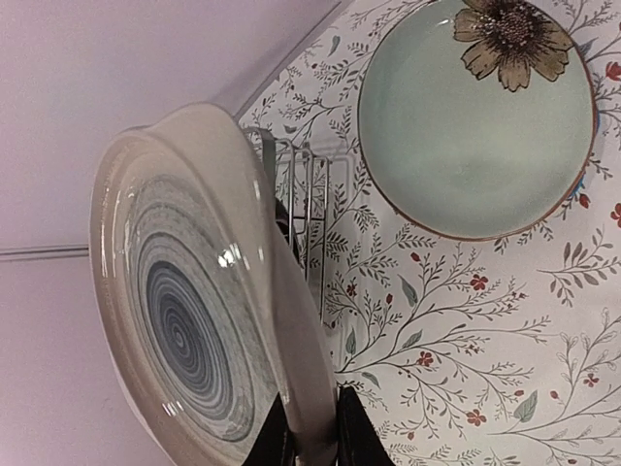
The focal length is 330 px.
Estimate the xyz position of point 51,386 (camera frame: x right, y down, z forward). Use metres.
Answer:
(-0.697, 0.417, 0.628)

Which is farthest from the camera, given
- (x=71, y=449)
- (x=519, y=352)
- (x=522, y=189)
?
(x=71, y=449)

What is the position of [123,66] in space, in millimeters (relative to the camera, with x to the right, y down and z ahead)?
(-240, -210, 340)

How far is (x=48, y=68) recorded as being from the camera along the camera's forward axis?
0.282 metres

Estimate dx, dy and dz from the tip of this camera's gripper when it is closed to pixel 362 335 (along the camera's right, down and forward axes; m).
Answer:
(0.052, 0.057, 0.241)

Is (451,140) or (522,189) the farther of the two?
(451,140)

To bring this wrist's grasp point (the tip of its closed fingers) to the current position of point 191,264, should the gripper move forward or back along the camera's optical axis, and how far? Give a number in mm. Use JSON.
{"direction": "forward", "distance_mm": 35}

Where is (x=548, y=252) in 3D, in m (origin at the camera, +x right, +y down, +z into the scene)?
(0.175, 0.016, 0.202)

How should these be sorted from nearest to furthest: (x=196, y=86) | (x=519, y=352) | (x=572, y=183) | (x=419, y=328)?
(x=572, y=183) → (x=519, y=352) → (x=419, y=328) → (x=196, y=86)

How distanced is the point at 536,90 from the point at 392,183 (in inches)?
5.45

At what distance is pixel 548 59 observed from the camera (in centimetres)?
17.0

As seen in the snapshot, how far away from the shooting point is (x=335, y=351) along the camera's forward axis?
14.31 inches

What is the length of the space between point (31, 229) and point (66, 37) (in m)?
0.592

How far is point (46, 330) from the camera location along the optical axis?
677mm

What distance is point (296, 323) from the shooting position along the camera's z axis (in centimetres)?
7.6

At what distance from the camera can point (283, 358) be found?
7.3cm

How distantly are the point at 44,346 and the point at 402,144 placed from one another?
38.31 inches

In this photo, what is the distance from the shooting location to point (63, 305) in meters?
0.739

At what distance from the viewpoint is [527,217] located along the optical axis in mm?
187

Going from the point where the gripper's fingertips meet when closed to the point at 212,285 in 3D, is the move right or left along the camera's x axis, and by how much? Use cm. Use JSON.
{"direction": "left", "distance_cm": 4.0}

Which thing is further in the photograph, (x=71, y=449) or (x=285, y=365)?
(x=71, y=449)

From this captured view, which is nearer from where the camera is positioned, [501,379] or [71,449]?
[501,379]

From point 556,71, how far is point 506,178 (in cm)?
8.9

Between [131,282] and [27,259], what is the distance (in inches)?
34.68

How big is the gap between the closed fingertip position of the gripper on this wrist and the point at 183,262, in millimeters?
78

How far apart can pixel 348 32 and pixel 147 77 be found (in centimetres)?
26.8

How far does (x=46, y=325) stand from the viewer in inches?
26.84
